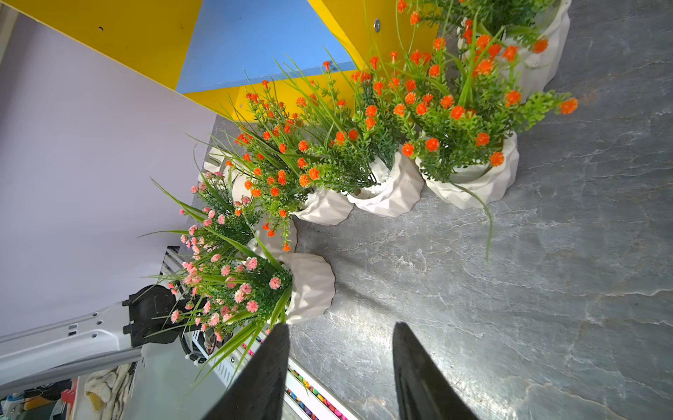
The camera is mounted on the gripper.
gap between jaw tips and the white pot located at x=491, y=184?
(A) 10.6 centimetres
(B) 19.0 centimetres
B
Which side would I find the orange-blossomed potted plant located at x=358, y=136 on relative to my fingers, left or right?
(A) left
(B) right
B
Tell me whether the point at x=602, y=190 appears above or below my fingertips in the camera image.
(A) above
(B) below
A
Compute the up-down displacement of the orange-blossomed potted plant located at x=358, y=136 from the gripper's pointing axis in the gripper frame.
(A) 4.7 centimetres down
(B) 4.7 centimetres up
B
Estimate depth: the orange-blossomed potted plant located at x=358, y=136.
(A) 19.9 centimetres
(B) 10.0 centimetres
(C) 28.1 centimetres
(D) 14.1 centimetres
A
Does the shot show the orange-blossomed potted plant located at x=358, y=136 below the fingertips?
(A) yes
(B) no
B
